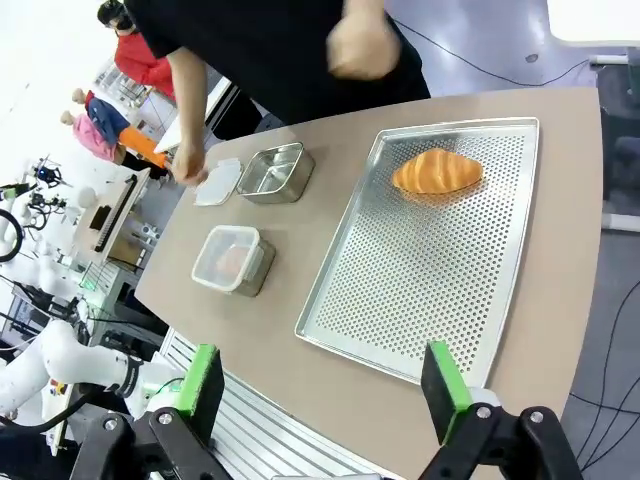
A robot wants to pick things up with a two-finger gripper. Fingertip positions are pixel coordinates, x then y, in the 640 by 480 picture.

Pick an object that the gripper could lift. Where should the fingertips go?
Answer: [[447, 199], [455, 150]]

